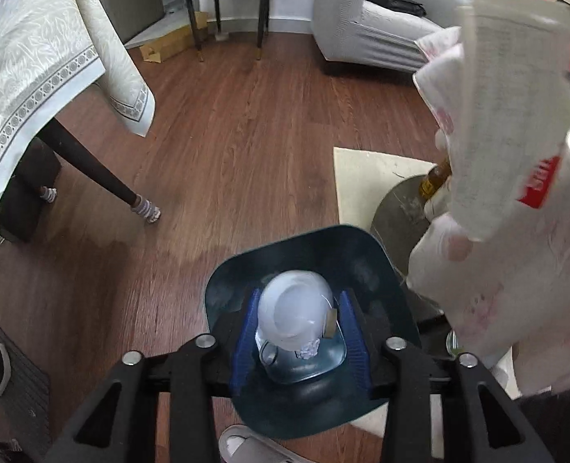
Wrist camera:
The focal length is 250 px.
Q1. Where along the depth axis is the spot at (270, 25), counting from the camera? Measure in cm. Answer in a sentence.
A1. The camera sees the spot at (270, 25) at a depth of 116.7 cm.

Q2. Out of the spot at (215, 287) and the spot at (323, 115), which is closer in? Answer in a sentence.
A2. Comparing how far the spot at (215, 287) and the spot at (323, 115) are from the camera, the nearer is the spot at (215, 287).

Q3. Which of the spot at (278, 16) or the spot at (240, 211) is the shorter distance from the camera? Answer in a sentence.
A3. Of the spot at (278, 16) and the spot at (240, 211), the camera is closer to the spot at (240, 211).

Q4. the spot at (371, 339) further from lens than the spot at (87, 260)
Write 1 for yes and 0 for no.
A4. 0

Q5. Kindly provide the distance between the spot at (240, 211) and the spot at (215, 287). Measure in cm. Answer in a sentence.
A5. The straight-line distance between the spot at (240, 211) and the spot at (215, 287) is 37.0 cm.

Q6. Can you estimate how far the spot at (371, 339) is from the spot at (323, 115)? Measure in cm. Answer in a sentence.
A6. Between the spot at (323, 115) and the spot at (371, 339), the distance is 86.6 cm.

